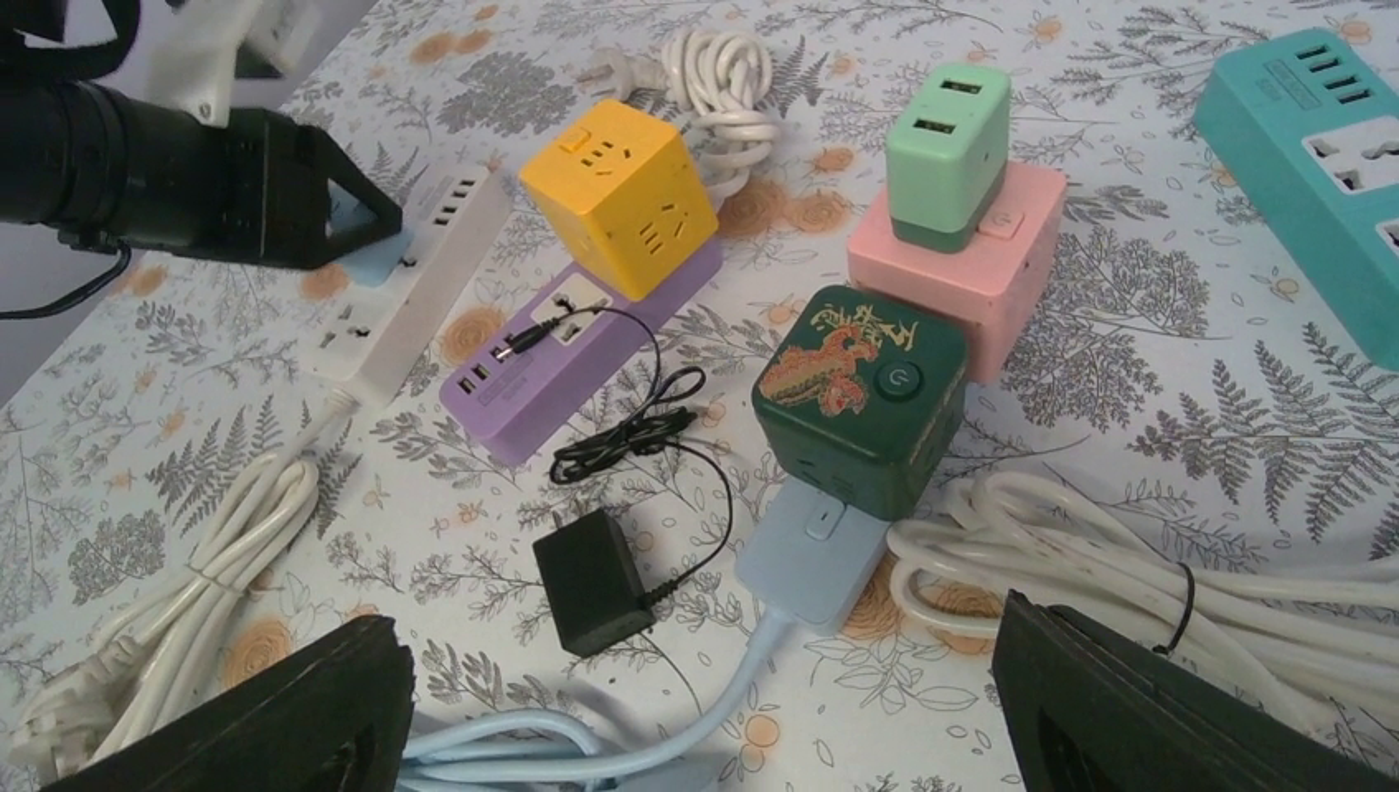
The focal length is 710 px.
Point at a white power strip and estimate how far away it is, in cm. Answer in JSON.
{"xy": [367, 345], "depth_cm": 38.5}
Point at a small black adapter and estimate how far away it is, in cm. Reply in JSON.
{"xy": [594, 589], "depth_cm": 28.3}
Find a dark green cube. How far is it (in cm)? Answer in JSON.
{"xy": [862, 380], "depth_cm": 22.7}
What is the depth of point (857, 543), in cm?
26.2
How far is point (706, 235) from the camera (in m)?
0.344
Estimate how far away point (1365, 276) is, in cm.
26.2
